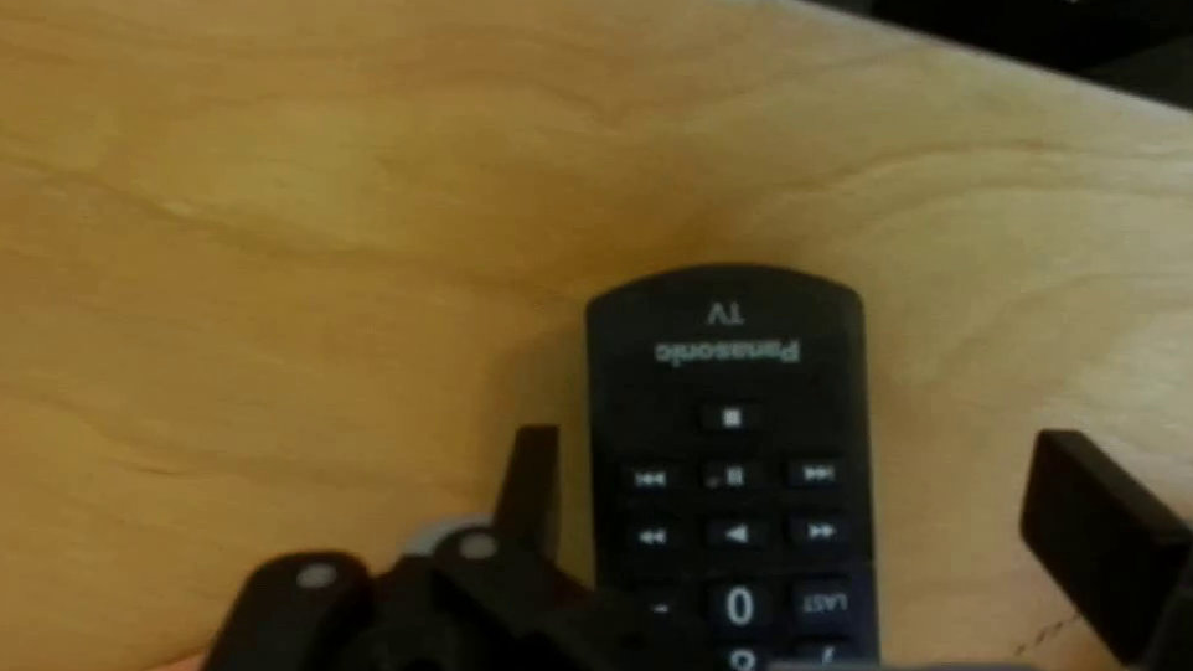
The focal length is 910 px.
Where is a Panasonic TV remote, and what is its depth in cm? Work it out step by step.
Pixel: (737, 452)
Opposite edges: (591, 475), (869, 463)
Span in pixels = √((869 − 591)² + (475 − 463)²) = 278 px
True span ≈ 4.8 cm
Depth = focal length × true span ÷ span in pixels = 910 × 4.8 ÷ 278 = 15.7 cm
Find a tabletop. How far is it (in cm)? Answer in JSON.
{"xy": [194, 290], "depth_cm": 17.9}
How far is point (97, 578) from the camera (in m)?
0.185
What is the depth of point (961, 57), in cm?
17.5
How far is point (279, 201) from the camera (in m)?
0.177
